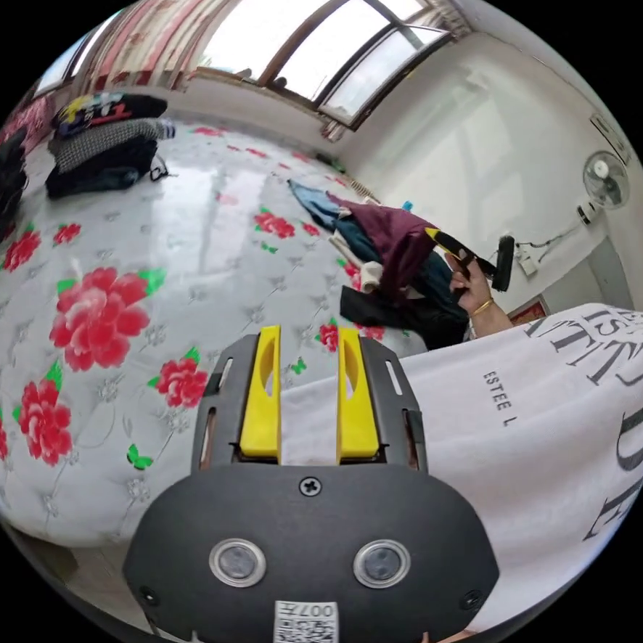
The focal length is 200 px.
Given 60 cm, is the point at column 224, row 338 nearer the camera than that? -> yes
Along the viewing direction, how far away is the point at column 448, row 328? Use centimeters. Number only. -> 63.4
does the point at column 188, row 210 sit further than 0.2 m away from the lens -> yes
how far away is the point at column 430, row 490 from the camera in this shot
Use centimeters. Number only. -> 4.2
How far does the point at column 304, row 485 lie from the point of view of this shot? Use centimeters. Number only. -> 4.6
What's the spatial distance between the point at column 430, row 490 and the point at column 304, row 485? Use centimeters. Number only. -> 3.7
